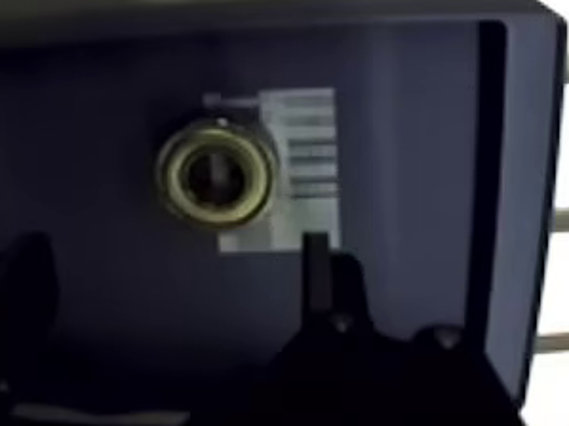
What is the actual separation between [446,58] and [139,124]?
0.284 ft

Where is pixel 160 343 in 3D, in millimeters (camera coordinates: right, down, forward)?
(-41, 43, 237)

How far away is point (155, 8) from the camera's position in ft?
0.63

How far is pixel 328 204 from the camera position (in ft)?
0.69

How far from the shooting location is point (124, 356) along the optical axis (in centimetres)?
24.0

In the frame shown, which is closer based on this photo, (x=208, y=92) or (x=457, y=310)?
(x=208, y=92)

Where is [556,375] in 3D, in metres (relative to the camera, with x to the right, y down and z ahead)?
(0.099, 0.060, 0.249)

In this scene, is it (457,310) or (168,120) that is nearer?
(168,120)

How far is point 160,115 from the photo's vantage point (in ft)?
0.66

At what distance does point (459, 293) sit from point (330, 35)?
0.09m

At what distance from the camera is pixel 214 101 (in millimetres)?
198

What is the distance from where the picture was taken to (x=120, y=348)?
0.24 meters

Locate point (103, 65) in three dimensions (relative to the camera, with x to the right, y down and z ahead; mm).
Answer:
(-50, -40, 194)

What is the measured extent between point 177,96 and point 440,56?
72 millimetres

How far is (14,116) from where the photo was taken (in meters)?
0.20

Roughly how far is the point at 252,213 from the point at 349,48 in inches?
2.05

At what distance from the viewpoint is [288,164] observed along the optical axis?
8.10 inches

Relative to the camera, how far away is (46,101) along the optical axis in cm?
20.0

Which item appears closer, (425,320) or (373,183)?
(373,183)

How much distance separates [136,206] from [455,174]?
0.09 meters

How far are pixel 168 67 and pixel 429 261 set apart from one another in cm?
9.7
